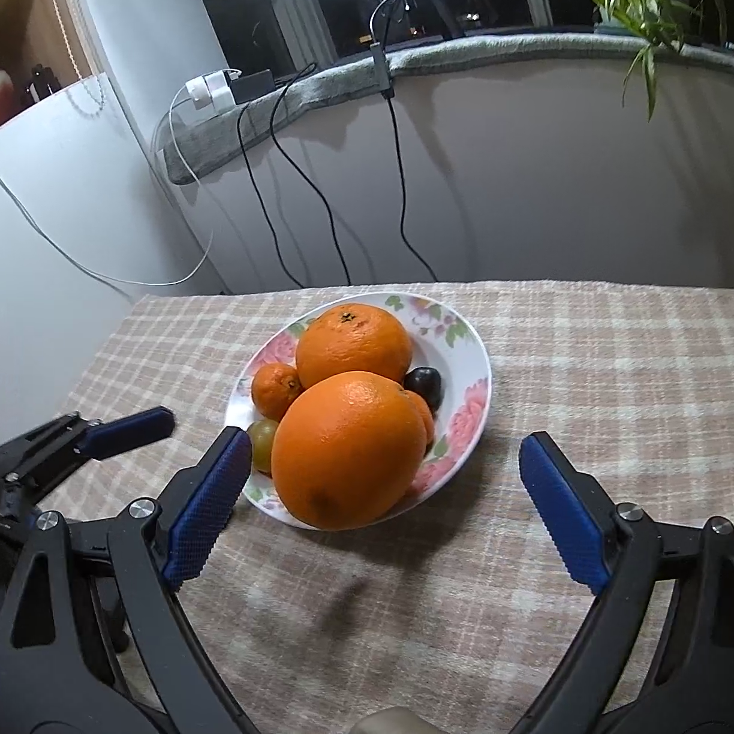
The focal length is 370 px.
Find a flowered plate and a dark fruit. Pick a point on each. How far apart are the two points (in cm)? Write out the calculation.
Flowered plate: at (448, 345), depth: about 24.3 cm
Dark fruit: at (425, 380), depth: about 22.5 cm
Difference in the image plane: about 2.7 cm
Depth difference = 24.3 - 22.5 = 1.8 cm
Distance = sqrt(difference in the image plane^2 + depth difference^2) = sqrt(2.7^2 + 1.8^2) = 3.2 cm
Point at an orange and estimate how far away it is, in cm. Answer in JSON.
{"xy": [351, 442], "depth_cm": 14.0}
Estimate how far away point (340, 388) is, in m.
0.15
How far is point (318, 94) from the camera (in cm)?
37.4
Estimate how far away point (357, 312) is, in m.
0.23
